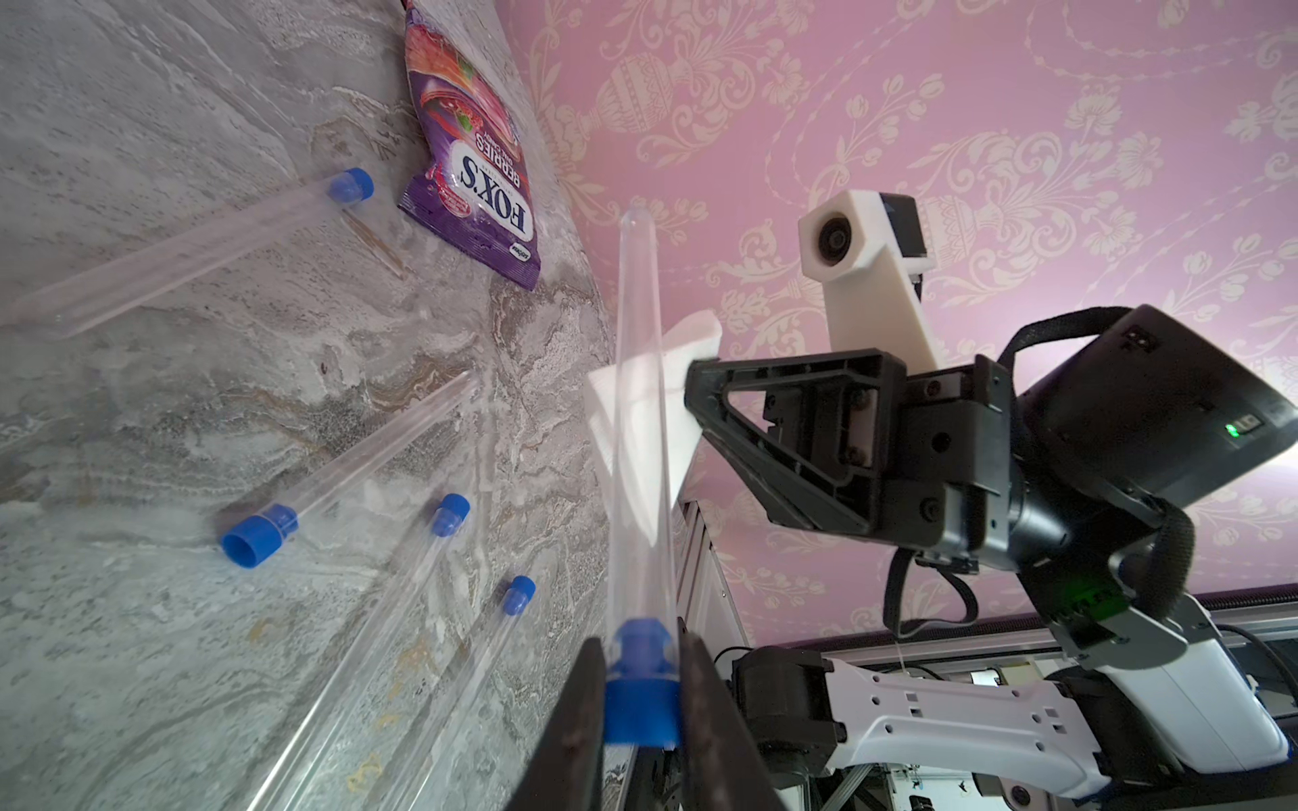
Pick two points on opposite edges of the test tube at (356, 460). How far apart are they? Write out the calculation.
Physical size ≈ 15.7 cm
Edge pixels: (230, 557), (473, 372)
Apparent size = √((473 − 230)² + (557 − 372)²) = 305 px
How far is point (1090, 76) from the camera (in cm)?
46.7
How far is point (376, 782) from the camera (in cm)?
19.3
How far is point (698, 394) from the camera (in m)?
0.159
